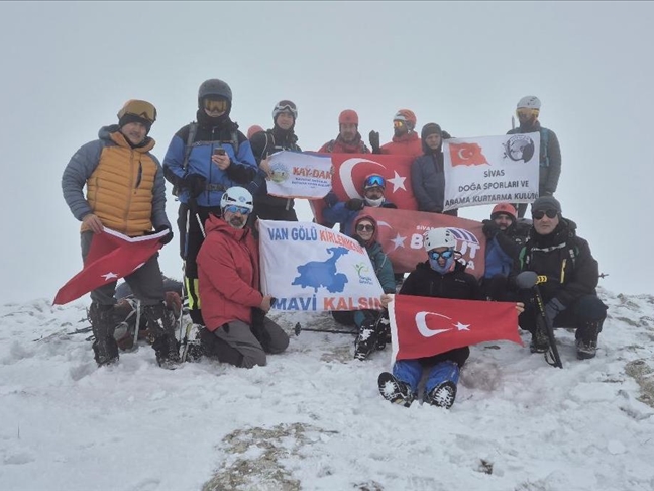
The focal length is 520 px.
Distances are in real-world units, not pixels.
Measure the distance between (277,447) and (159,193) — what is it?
3.67 metres

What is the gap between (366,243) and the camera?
7659mm

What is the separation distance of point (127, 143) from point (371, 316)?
3.72 m

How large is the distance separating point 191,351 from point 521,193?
6.12m

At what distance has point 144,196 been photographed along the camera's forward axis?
6.14 meters

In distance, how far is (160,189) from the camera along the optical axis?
20.9 ft

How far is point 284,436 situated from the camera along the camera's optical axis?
4122mm

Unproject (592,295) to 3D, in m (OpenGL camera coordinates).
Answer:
(3.12, -0.59, -6.09)

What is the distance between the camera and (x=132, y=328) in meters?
6.82

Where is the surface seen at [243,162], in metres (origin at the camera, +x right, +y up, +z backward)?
(-1.09, 1.09, -6.82)

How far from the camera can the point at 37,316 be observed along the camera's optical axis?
9550 mm

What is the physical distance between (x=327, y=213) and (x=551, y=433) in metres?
5.39

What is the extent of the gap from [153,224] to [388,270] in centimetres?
333

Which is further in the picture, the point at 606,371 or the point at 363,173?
the point at 363,173

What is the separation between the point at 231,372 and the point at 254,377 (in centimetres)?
33

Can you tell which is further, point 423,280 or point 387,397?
point 423,280

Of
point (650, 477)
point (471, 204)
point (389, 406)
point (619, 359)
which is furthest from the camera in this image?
point (471, 204)

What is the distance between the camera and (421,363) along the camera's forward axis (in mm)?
5775

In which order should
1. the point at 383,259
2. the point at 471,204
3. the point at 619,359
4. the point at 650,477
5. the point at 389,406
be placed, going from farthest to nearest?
the point at 471,204, the point at 383,259, the point at 619,359, the point at 389,406, the point at 650,477

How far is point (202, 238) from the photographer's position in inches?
268

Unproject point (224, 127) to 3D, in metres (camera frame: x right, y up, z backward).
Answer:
(-1.34, 1.54, -6.80)

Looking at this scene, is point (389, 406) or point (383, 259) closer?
point (389, 406)

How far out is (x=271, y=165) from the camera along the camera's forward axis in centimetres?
856
